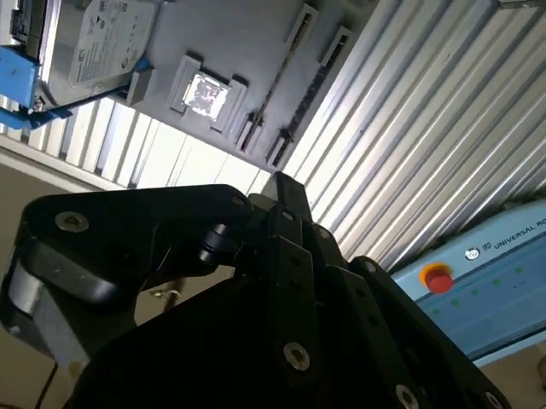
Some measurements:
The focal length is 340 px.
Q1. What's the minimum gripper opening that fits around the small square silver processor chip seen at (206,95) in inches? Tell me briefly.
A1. It measures about 1.4in.

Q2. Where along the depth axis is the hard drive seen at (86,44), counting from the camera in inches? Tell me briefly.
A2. Depth: 8.3in.

